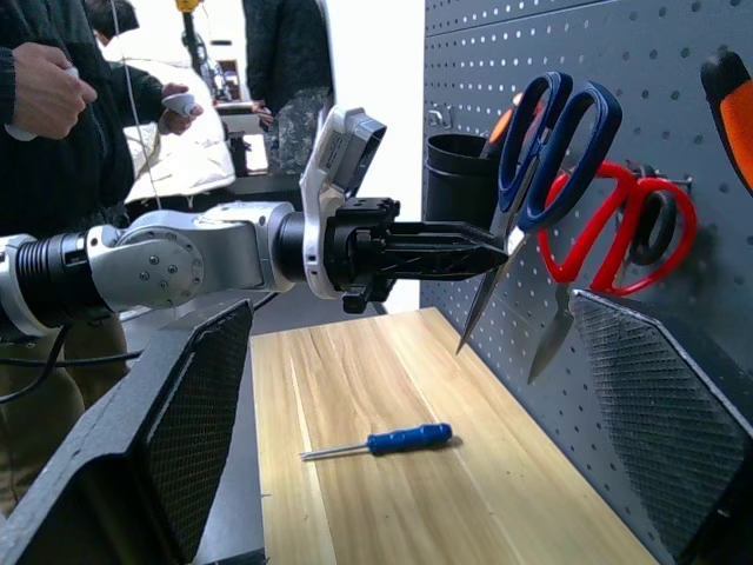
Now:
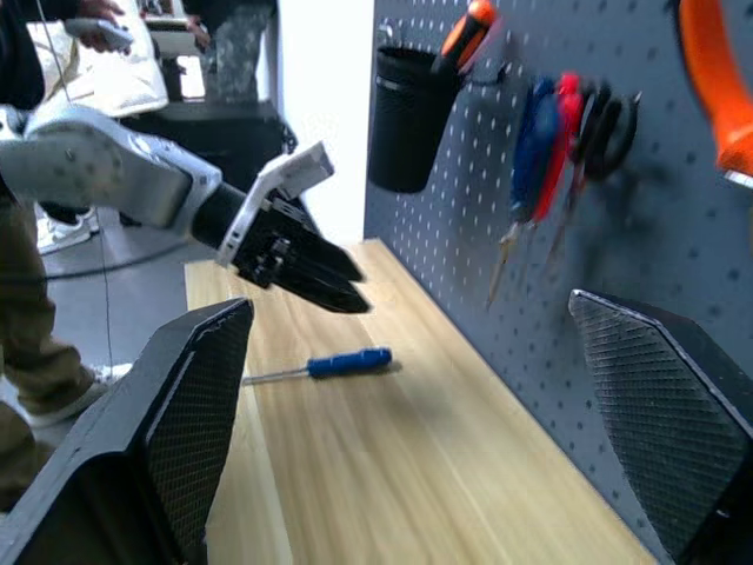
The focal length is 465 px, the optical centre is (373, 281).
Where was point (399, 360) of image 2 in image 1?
[460, 436]
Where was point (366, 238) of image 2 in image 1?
[422, 307]
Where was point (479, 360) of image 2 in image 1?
[543, 436]
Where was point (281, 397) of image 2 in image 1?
[343, 475]
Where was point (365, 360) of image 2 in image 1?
[425, 436]
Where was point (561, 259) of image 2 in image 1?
hidden
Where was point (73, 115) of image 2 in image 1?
[160, 220]
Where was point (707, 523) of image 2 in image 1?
on the gripper
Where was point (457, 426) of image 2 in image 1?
[523, 510]
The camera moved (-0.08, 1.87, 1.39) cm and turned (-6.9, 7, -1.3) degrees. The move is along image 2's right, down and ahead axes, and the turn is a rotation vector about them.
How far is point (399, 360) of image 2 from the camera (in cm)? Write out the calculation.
Same point in image 1: (460, 436)
Lens distortion: small
With the camera's turn undone = (460, 436) rotated by (6.9, -7, 1.3) degrees = (398, 375)
Shift in y = 375 - 360 = 15 px
Pixels from centre = 375 - 281 = 94 px
Depth = (focal length * move down - pixels from centre * move ahead) / shift = (465 * 1.87 - 94 * 1.39) / 15 = (869.55 - 130.66) / 15 = 738.89 / 15 = 49.3 cm
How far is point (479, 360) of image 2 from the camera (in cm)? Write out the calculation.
Same point in image 1: (543, 436)
Lens distortion: small
With the camera's turn undone = (543, 436) rotated by (6.9, -7, 1.3) degrees = (474, 375)
Shift in y = 375 - 360 = 15 px
Pixels from centre = 375 - 281 = 94 px
Depth = (focal length * move down - pixels from centre * move ahead) / shift = (465 * 1.87 - 94 * 1.39) / 15 = (869.55 - 130.66) / 15 = 738.89 / 15 = 49.3 cm
